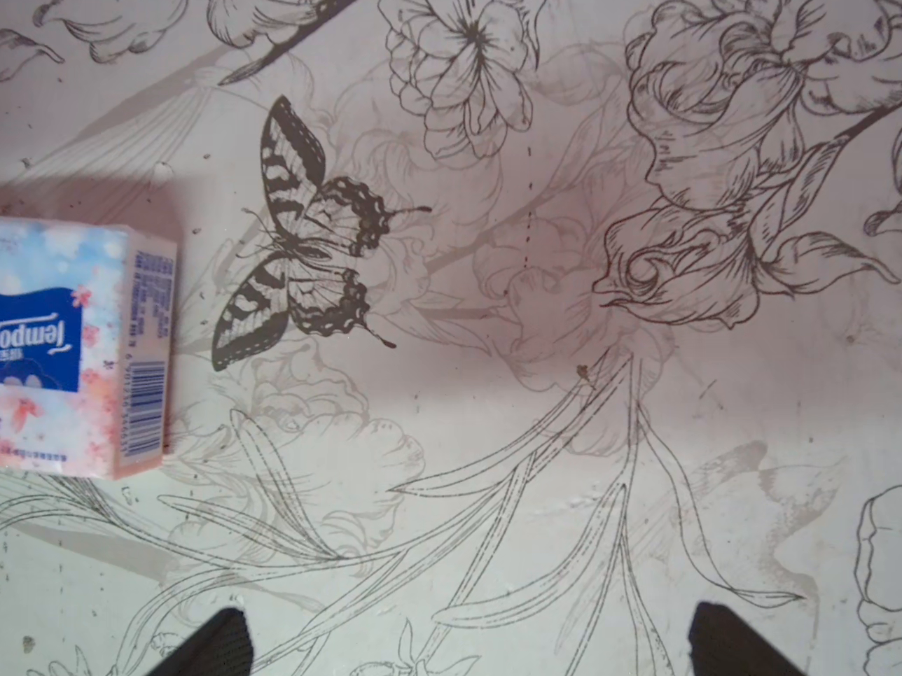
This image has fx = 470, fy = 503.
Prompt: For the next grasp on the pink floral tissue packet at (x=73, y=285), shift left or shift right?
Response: Left, judging by the image.

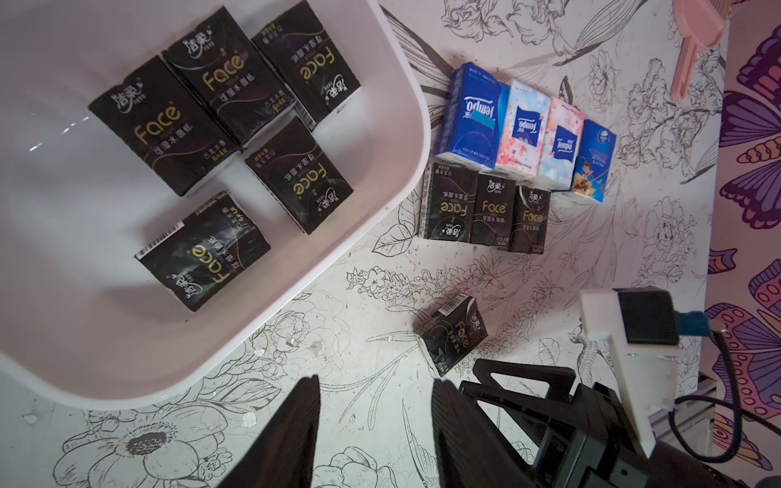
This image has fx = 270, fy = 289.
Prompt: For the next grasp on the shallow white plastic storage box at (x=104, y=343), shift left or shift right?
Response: Left, judging by the image.

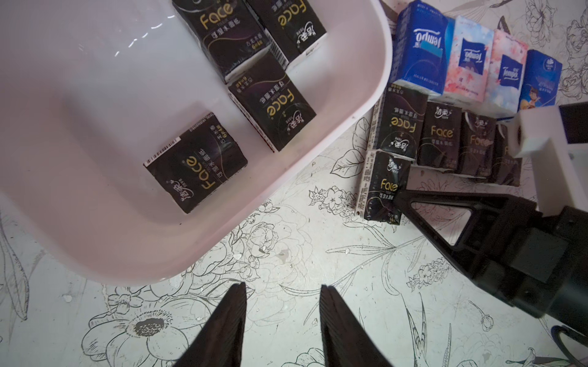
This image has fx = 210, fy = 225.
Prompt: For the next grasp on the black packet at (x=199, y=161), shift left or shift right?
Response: Left, judging by the image.

